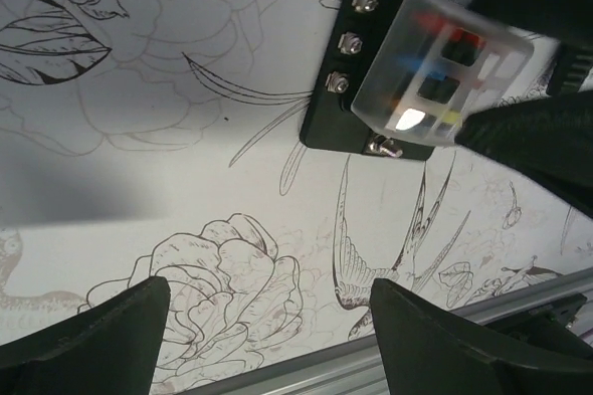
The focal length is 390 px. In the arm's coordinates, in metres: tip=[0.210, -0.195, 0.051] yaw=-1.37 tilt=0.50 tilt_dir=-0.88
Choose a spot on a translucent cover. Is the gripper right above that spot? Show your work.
Translucent cover: at (446, 62)
Spot straight below the gripper: (213, 220)
Offset right in the picture ≈ 0.087 m
Offset up in the picture ≈ 0.069 m
Picture right, in the arm's axes = (cos(yaw), sin(yaw)) = (cos(-1.37), sin(-1.37)) = (0.199, -0.980)
Picture up, in the arm's axes = (-sin(yaw), cos(yaw)) = (0.980, 0.199)
Move = offset right × picture right + offset up × picture up = 0.087 × (0.199, -0.980) + 0.069 × (0.980, 0.199) = (0.085, -0.072) m
Goal = tip + move = (0.210, -0.195) + (0.085, -0.072) = (0.295, -0.267) m
Length of the move = √(0.085² + (-0.072)²) = 0.111 m
Lined up (within 0.02 m)? 0.111 ≥ 0.02, so no
